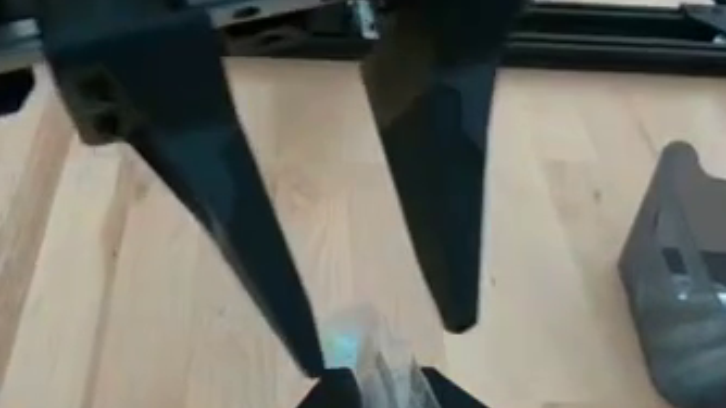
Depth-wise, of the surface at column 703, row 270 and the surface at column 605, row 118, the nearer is the surface at column 703, row 270.
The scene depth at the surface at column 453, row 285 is 15.1 cm.
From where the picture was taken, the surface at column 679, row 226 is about 37.7 cm away.
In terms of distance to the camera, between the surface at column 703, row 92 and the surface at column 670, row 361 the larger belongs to the surface at column 703, row 92.
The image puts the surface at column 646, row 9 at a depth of 65.1 cm.
